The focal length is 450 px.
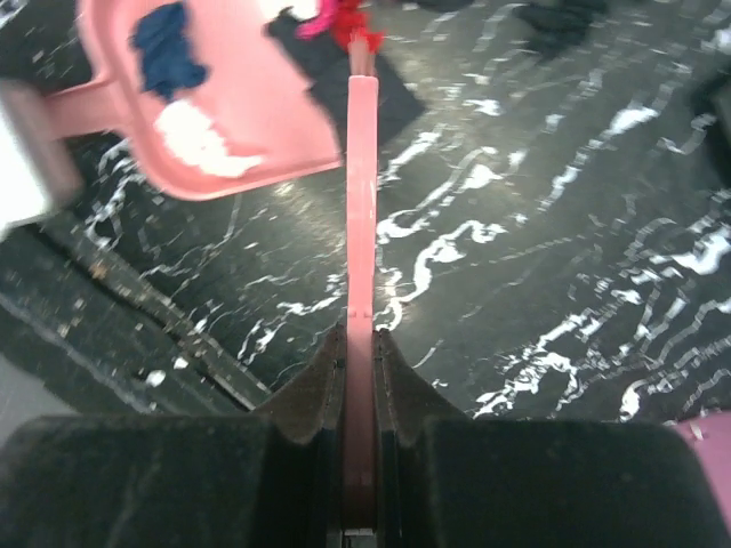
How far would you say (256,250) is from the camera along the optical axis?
0.35 m

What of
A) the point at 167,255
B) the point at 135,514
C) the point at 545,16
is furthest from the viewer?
the point at 167,255

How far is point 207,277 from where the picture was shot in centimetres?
36.3

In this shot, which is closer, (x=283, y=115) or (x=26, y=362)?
(x=283, y=115)

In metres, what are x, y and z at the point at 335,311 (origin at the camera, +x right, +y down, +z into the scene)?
(-0.025, 0.027, 0.369)

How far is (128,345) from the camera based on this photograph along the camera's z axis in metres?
0.39

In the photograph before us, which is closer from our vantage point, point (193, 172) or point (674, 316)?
point (193, 172)

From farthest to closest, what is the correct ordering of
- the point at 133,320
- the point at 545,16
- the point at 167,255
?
the point at 133,320 > the point at 167,255 > the point at 545,16

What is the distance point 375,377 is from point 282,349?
29.6 cm

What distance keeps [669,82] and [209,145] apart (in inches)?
12.52

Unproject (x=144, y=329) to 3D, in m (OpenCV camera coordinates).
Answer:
(-0.192, 0.044, 0.386)

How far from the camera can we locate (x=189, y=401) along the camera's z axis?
40.9cm

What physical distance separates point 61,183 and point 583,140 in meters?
0.31

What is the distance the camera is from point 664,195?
32.7cm

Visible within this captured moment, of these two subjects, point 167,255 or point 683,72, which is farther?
point 167,255

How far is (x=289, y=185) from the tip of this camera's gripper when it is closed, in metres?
0.21

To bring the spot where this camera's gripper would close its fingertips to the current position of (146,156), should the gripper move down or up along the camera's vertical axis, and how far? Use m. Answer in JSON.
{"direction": "up", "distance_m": 0.097}

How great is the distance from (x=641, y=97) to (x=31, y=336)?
52.0 cm

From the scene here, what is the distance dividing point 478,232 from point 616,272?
115mm

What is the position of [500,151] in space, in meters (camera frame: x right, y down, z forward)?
(0.096, -0.091, 0.320)

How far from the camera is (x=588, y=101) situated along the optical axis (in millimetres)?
306

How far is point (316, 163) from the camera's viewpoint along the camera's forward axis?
1.055ft

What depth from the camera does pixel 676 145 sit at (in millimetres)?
314

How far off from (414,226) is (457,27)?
137mm

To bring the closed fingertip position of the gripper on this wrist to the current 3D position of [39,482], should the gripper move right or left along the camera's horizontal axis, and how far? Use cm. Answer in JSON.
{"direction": "left", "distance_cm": 2.1}

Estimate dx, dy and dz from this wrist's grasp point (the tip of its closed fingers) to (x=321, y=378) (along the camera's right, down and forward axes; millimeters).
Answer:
(-8, 2, -51)

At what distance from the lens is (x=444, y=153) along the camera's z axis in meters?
0.32
